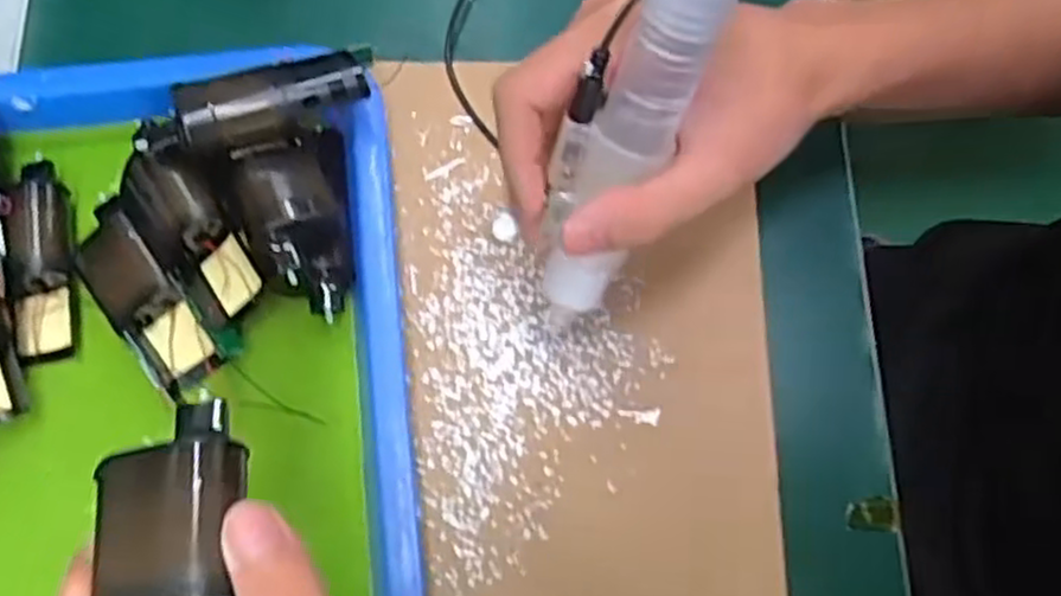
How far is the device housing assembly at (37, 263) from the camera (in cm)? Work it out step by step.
Edge pixels: (33, 161), (47, 363)
Physical span ~ 8.7 cm
Span in pixels = sqrt((47 - 33)**2 + (363 - 161)**2) = 202 px
Focal length ~ 860 px
Distance = focal length * physical span / span in pixels = 860 * 8.7 / 202 = 37.0 cm
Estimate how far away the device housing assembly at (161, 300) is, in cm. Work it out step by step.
Edge pixels: (87, 234), (211, 376)
Physical span ~ 8.0 cm
Span in pixels = sqrt((211 - 87)**2 + (376 - 234)**2) = 189 px
Distance = focal length * physical span / span in pixels = 860 * 8.0 / 189 = 36.4 cm
